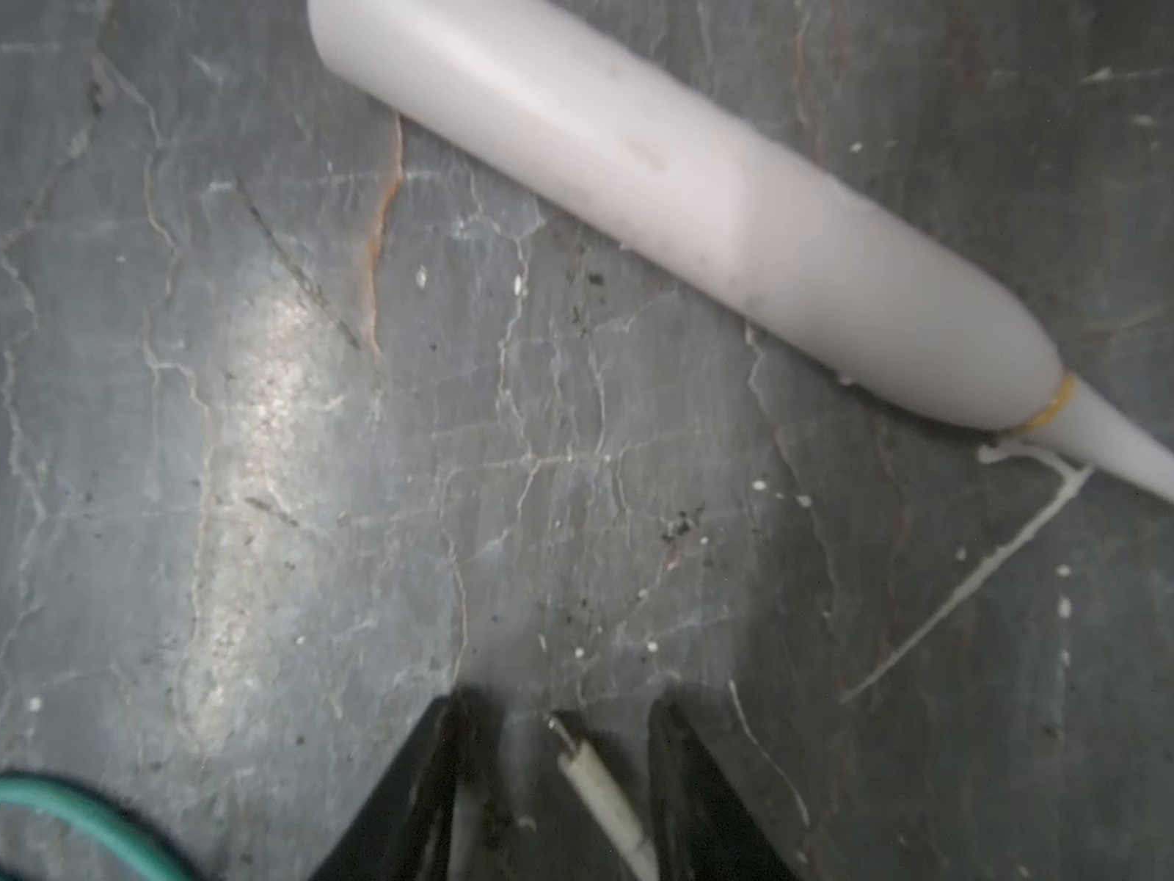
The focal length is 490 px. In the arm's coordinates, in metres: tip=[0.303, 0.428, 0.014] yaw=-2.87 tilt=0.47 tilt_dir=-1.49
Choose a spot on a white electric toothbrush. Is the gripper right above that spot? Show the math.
White electric toothbrush: pixel (497, 71)
Where the gripper would land: (564, 719)
Offset right in the picture ≈ -0.012 m
Offset up in the picture ≈ 0.101 m
Picture right, in the arm's axes = (cos(yaw), sin(yaw)) = (cos(-2.87), sin(-2.87)) = (-0.963, -0.268)
Picture up, in the arm's axes = (-sin(yaw), cos(yaw)) = (0.268, -0.963)
Move = offset right · picture right + offset up · picture up = -0.012 · (-0.963, -0.268) + 0.101 · (0.268, -0.963) = (0.039, -0.094) m
New position = tip + move = (0.303, 0.428) + (0.039, -0.094) = (0.342, 0.334) m
Distance to move = √(0.039² + (-0.094)²) = 0.102 m
Lined up (within 0.02 m)? 0.102 ≥ 0.02, so no
